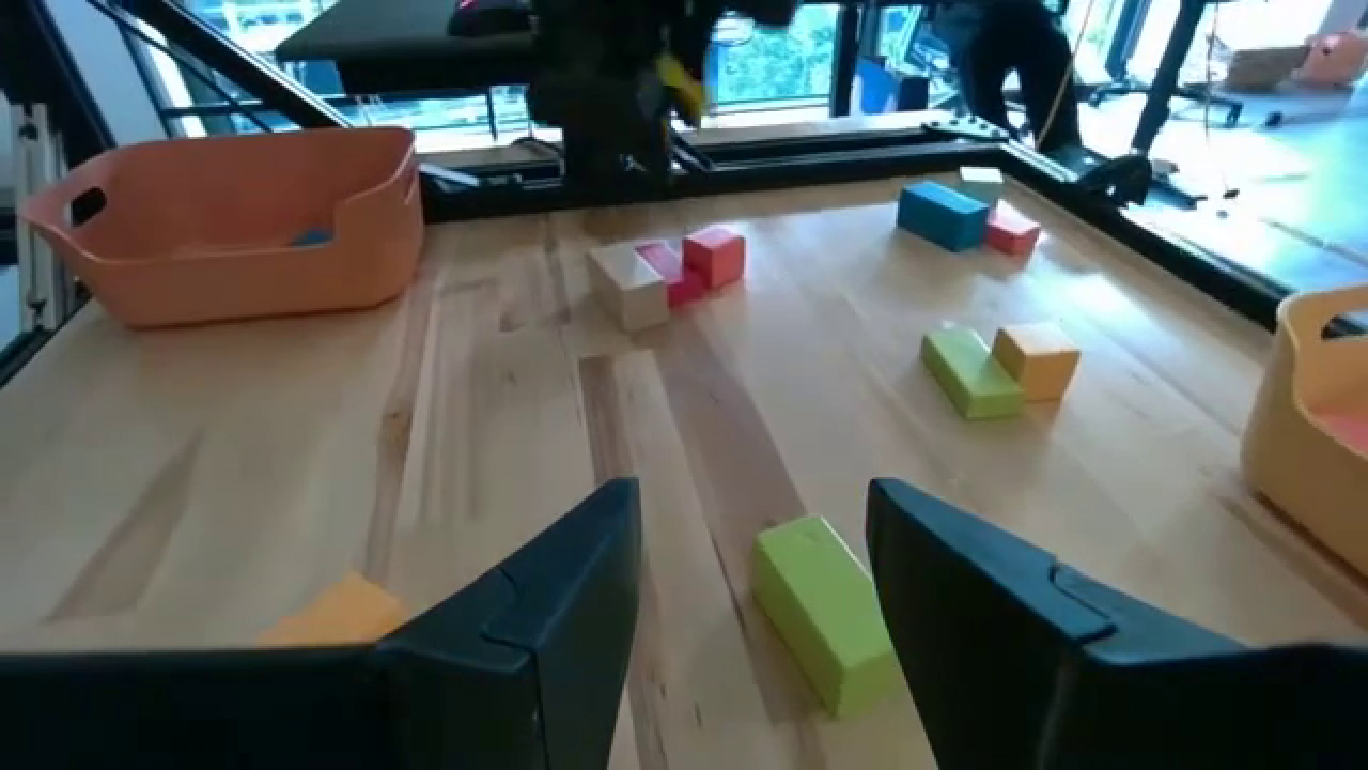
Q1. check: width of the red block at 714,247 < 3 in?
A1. Yes.

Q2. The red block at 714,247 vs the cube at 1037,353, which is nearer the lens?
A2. The cube.

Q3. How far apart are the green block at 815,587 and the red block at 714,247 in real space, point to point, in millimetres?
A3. 264 mm.

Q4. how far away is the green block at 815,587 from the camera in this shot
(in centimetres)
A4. 23.3 cm.

